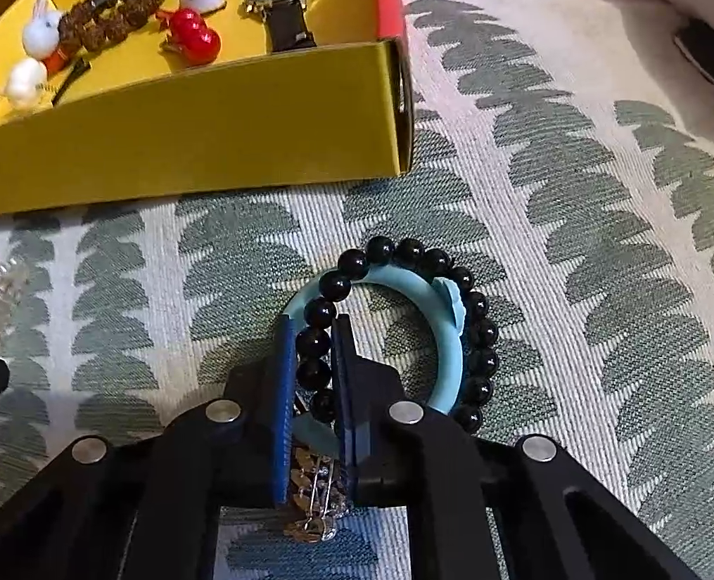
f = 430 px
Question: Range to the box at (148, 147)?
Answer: 5.2 in.

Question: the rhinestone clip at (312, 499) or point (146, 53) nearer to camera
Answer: The rhinestone clip at (312, 499).

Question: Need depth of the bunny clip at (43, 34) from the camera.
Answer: 7.7 in.

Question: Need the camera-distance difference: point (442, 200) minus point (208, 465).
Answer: 3.2 in.

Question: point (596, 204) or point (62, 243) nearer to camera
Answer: Point (596, 204).

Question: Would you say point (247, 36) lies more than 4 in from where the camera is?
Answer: Yes.

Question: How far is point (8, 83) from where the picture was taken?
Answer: 7.4 in.

